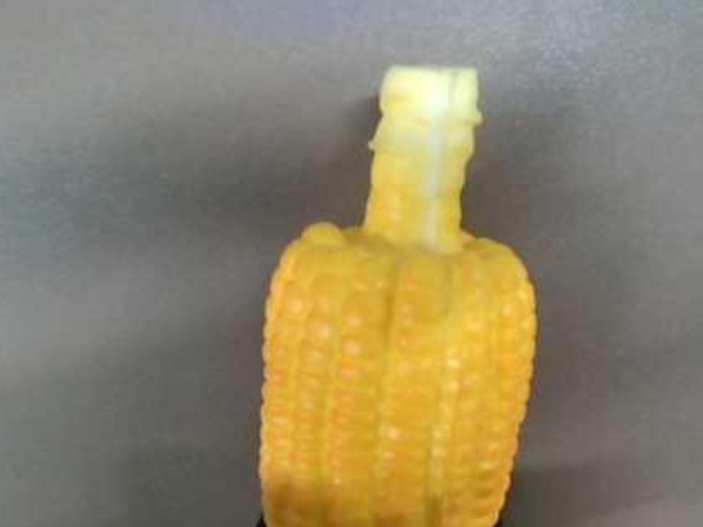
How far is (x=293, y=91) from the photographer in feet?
0.452

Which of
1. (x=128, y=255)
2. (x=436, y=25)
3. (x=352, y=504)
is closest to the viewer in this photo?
(x=352, y=504)

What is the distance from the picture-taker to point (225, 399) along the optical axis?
0.157 metres

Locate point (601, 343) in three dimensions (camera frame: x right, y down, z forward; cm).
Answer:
(5.7, 1.8, 14.2)

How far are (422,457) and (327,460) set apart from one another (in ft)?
0.054

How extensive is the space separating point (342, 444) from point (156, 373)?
6.6 cm

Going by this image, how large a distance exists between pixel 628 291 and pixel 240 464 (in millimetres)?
101

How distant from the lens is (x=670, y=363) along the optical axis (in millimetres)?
142

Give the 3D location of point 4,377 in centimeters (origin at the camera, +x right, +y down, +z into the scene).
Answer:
(-8.2, 2.7, 16.3)

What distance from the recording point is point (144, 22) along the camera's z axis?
0.138m

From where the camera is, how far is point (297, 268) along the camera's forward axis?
11.4 centimetres

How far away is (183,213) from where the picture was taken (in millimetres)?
147

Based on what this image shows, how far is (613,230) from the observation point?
136 millimetres

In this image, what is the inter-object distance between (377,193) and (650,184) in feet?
0.201

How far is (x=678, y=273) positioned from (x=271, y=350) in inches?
3.53

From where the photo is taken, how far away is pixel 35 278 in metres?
0.155

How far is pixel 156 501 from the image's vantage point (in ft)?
0.546

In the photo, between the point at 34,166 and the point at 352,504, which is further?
the point at 34,166

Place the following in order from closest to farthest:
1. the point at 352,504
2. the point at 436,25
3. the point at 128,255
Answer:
the point at 352,504 < the point at 436,25 < the point at 128,255

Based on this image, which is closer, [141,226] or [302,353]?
[302,353]

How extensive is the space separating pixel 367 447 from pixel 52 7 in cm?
10.8

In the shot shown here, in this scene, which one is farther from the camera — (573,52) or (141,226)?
(141,226)

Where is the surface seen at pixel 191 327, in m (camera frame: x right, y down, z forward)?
(-0.036, 0.015, 0.153)
